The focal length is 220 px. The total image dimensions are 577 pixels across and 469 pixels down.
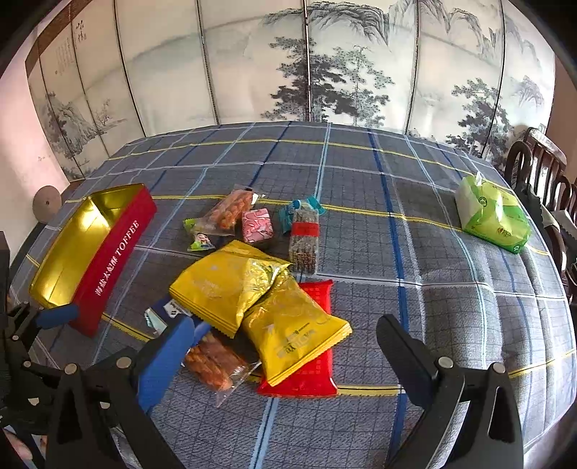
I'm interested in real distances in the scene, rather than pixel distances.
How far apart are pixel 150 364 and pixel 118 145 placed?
5.560 feet

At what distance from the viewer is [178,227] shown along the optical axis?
0.28 meters

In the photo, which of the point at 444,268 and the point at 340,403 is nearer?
the point at 340,403

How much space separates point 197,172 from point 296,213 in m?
0.25

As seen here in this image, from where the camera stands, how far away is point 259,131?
1.637 feet

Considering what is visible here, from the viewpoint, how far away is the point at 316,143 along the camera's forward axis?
0.43 m

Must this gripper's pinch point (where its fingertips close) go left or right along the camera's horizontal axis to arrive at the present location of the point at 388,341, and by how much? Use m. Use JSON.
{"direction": "right", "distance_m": 0.046}

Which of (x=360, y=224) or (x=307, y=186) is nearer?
(x=360, y=224)

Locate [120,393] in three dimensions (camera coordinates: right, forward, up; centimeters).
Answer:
(-5.1, 4.3, -4.5)

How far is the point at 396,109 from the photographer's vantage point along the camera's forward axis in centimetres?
79.3

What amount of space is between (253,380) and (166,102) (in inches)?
51.89

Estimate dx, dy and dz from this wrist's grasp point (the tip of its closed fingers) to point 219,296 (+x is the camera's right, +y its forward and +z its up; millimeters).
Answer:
(-51, 35, 0)

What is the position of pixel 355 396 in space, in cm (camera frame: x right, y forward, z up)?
(5.7, 14.4, -11.8)

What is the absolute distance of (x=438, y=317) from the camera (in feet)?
0.57

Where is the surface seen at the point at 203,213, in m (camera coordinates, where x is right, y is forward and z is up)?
(-0.114, 0.297, 0.051)

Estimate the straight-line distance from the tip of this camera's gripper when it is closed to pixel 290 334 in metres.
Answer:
0.04

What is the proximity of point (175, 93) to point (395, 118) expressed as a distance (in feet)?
3.71

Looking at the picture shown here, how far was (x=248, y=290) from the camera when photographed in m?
0.17

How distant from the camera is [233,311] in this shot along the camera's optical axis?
6.09 inches

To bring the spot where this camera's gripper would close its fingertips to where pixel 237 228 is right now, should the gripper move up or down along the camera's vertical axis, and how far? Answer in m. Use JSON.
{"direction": "up", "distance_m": 0.061}

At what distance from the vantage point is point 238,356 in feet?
0.52

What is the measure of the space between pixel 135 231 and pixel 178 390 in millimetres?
226

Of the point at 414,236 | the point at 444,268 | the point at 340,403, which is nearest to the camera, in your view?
the point at 340,403

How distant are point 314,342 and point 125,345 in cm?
19.4

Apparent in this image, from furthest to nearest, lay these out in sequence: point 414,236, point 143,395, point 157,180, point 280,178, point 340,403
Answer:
point 157,180 → point 280,178 → point 414,236 → point 340,403 → point 143,395

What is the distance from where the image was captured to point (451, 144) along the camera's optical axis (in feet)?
2.69

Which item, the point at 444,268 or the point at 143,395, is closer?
the point at 143,395
